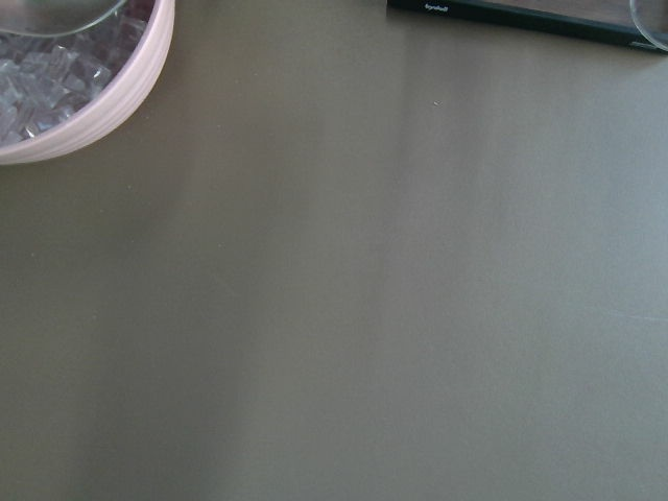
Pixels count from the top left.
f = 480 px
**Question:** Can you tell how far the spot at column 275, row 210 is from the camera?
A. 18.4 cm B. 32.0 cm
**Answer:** B

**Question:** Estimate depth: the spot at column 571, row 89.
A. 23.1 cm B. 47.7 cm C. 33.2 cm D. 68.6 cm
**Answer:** C

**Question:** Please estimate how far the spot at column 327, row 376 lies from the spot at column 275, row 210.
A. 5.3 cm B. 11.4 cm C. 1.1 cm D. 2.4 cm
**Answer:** B

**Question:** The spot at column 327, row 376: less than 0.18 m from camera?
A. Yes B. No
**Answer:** B

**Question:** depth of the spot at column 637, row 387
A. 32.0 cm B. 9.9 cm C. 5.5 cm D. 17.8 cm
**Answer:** A

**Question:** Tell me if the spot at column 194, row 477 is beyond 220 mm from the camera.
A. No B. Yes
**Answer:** B

